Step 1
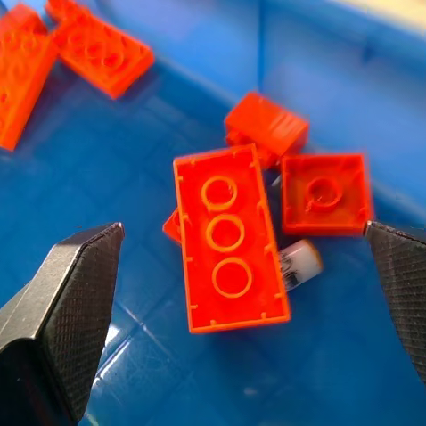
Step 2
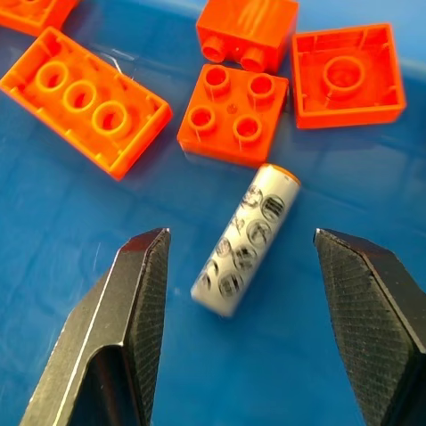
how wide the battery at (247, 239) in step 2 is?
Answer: 16 mm
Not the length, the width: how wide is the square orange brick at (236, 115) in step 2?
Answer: 33 mm
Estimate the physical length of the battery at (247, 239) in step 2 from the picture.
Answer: 53 mm
